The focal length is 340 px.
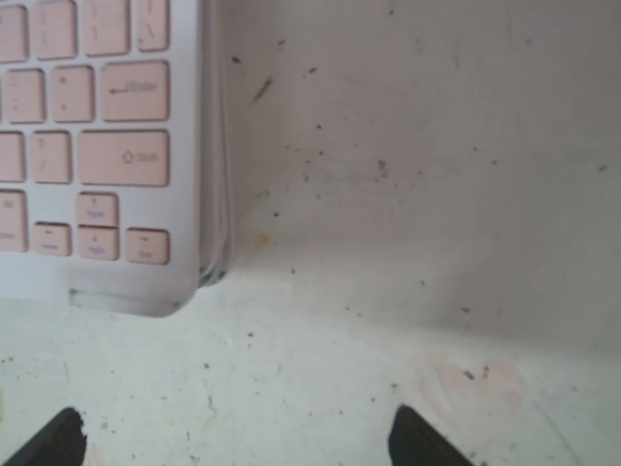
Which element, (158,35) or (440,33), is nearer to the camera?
(158,35)

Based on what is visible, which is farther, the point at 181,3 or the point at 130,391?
the point at 130,391

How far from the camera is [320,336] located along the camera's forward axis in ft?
0.445

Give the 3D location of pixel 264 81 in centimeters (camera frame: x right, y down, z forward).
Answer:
(-1.8, -5.2, 12.4)

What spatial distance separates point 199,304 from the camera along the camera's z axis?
135 mm

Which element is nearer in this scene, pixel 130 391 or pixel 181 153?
pixel 181 153

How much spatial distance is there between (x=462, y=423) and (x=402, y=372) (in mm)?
26

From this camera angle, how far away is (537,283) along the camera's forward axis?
5.22 inches

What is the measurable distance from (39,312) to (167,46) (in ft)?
0.419

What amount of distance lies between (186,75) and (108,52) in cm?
2.6

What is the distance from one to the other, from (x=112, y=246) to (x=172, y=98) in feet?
0.149

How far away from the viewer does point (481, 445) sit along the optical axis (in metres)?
0.140

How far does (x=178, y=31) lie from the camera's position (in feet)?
0.289

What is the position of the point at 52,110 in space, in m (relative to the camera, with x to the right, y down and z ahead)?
(-0.080, -0.036, 0.092)

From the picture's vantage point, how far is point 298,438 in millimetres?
141

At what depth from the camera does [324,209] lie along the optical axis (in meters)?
0.130

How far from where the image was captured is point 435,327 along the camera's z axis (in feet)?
0.442

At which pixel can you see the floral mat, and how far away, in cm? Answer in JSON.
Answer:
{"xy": [232, 358], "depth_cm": 13.7}
